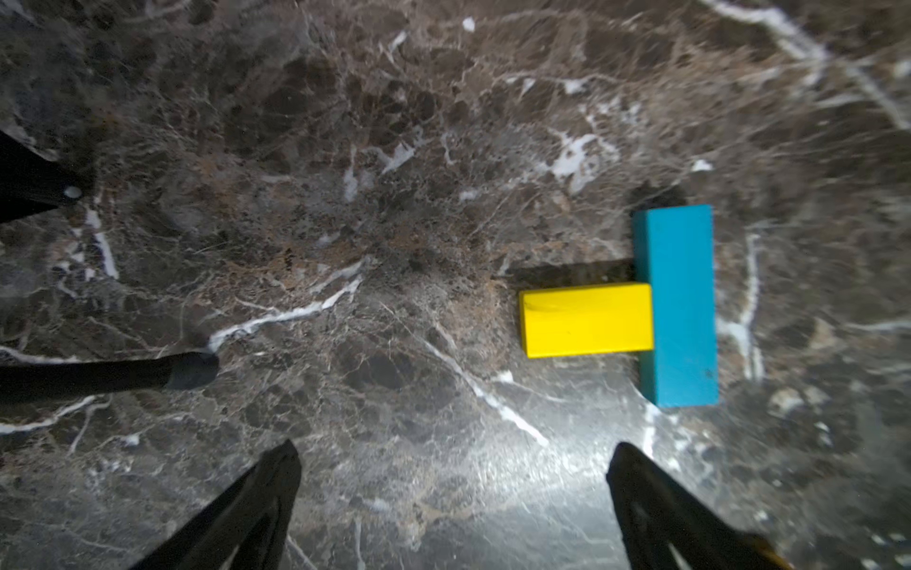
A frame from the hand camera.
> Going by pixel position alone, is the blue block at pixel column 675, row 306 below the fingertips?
no
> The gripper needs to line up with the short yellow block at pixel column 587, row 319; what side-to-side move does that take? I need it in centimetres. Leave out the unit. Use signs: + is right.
6.8
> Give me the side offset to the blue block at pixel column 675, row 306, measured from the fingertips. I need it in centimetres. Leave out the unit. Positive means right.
10.8
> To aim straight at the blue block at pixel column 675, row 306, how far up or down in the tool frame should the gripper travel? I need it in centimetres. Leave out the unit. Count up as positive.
0.8
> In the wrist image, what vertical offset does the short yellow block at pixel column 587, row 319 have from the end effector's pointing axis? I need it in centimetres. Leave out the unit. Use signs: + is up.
0.1
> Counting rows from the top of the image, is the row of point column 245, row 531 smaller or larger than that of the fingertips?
larger
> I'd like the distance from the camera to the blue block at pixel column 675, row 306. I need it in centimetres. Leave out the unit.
15.1
